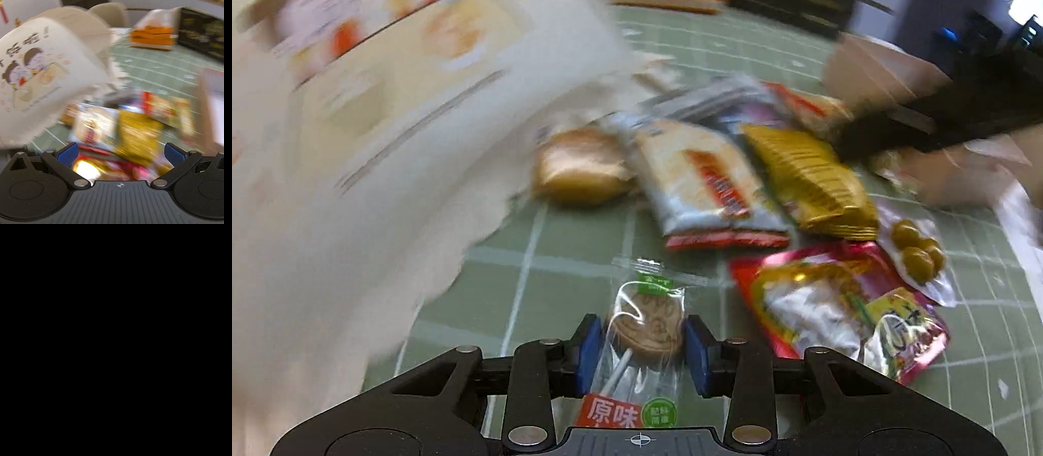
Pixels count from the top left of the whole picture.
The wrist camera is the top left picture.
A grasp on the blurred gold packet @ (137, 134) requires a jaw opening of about 77 mm.
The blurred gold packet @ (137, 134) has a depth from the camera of 230 mm.
